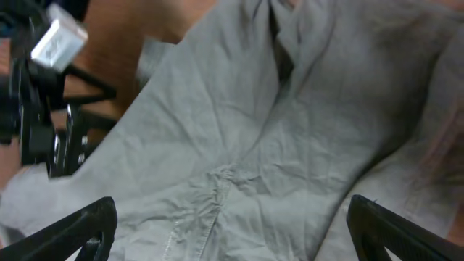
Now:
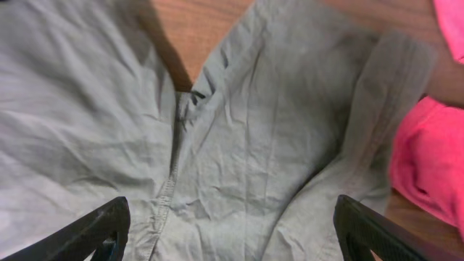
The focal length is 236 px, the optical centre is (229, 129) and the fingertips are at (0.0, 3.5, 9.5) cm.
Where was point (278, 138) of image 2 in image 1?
[343, 120]
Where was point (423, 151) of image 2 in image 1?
out of view
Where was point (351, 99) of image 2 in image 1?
[429, 81]
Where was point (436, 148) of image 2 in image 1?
out of view
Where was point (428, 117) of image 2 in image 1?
out of view
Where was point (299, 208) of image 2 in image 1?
[368, 188]
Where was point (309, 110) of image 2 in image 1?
[379, 92]
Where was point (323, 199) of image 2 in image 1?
[396, 181]
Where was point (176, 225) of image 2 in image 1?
[238, 198]
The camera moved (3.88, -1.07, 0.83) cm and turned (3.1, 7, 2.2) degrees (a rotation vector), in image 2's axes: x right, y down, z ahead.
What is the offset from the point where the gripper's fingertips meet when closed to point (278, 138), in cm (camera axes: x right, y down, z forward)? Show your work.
Match in image 1: (343, 120)
Lens distortion: small
Without the rotation = (343, 120) rotated by (-3.1, -7, -2.2) degrees = (309, 129)
Disparity in x = 309 - 278 = 31 px
Pixels from centre = 309 - 229 = 80 px
Depth = (focal length * move right - pixels from centre * move ahead) / disparity = (236 * 3.88 - 80 * 0.83) / 31 = (915.68 - 66.4) / 31 = 849.28 / 31 = 27.4 cm
Right of the camera = (x - centre x) * depth / focal length = (278 - 229) * 27.4 / 236 = 5.7 cm
Down from the camera = (y - centre y) * depth / focal length = (138 - 129) * 27.4 / 236 = 1.0 cm
From the fingertips = (right, down, depth) - fingertips = (5.7, 1.0, 27.4) - (0.0, 3.5, 9.5) = (5.7, -2.5, 17.9) cm
Would the fingertips close on that exact spot? no
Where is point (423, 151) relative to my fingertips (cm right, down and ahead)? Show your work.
Match in image 1: out of view, so can't triangulate
Depth by eye ~ 24.0 cm
Right of the camera ~ 20.0 cm
Down from the camera ~ 2.2 cm
From the fingertips = (right, down, depth) - fingertips = (20.0, 2.2, 24.0) - (0.0, 3.5, 9.5) = (20.0, -1.3, 14.5) cm
Would the fingertips close on that exact spot? no
